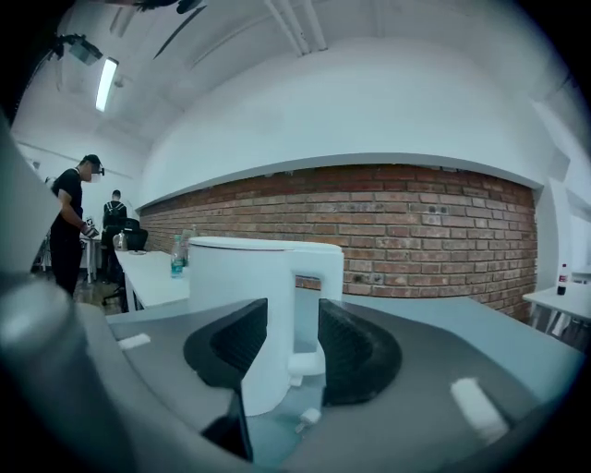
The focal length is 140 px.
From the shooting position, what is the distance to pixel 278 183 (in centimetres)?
83.7

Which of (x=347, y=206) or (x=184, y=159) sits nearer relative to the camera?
(x=347, y=206)

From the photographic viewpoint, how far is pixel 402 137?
0.485m

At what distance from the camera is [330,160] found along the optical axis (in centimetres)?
64.8

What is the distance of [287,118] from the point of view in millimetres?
729

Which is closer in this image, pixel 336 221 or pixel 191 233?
pixel 336 221

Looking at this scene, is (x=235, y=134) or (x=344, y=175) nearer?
(x=344, y=175)

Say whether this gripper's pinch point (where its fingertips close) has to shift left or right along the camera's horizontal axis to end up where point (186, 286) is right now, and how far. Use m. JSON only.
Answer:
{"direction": "left", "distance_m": 0.480}

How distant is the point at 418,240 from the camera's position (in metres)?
0.522

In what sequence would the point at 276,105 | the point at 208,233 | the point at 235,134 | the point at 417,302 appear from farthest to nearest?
the point at 208,233 → the point at 235,134 → the point at 276,105 → the point at 417,302

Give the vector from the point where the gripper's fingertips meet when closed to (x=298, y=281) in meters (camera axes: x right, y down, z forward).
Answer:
(0.024, 0.206, 0.598)

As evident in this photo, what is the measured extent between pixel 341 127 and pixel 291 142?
0.278 m

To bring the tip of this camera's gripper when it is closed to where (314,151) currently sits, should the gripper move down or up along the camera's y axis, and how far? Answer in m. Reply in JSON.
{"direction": "up", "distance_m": 0.460}

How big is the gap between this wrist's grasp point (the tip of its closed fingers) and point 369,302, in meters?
0.565

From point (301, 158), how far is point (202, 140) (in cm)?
115.4

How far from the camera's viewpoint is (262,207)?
2.812ft

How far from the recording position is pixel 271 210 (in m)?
0.833

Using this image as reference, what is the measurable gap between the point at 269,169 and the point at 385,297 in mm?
916

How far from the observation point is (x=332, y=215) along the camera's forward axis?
690 millimetres

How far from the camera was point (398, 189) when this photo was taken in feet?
1.902

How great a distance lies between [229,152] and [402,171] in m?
1.102

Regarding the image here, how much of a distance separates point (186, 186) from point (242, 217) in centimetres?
73.1

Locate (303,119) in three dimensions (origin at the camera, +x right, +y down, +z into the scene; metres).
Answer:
(0.046, -0.659, 0.688)

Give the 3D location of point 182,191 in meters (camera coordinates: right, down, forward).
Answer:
(-1.140, -0.405, 1.149)

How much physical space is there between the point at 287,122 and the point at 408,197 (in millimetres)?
799

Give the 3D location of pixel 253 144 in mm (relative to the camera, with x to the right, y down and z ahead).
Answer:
(-273, -568, 800)

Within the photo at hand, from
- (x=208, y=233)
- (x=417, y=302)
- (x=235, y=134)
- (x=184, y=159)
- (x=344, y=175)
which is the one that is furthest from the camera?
(x=184, y=159)
